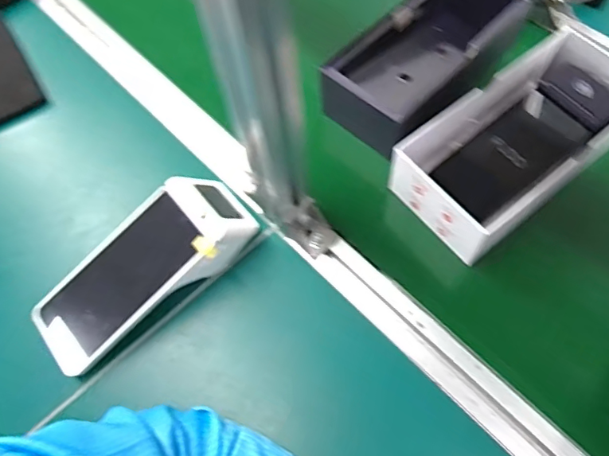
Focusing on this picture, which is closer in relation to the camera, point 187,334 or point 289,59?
point 289,59

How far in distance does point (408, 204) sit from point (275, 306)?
0.172 meters

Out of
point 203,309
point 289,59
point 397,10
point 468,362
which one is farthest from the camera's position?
point 397,10

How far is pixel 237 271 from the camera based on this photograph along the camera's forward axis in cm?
49.8

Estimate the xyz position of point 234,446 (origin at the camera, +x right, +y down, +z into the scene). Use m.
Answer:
(-0.049, 0.155, 0.365)

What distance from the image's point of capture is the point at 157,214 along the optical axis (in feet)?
1.541

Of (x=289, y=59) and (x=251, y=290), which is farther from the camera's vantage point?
(x=251, y=290)

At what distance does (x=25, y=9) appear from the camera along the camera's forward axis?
0.679 metres

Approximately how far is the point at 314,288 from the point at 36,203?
0.310m

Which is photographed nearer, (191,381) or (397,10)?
(191,381)

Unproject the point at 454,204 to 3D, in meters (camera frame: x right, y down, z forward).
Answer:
(0.135, -0.021, 0.440)

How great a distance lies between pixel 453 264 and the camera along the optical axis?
0.530 m

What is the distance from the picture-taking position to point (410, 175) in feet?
1.549

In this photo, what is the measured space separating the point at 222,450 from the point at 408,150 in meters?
0.303

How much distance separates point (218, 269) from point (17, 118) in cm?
33.2

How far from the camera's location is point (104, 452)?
300 mm

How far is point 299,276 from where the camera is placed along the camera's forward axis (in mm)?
492

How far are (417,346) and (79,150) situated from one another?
0.424 metres

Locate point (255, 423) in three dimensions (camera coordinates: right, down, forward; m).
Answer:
(-0.040, 0.165, 0.434)

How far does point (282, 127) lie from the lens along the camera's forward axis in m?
0.376

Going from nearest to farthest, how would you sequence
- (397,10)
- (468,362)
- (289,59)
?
(289,59) → (468,362) → (397,10)

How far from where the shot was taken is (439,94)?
0.507 meters

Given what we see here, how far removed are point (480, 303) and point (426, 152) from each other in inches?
6.50
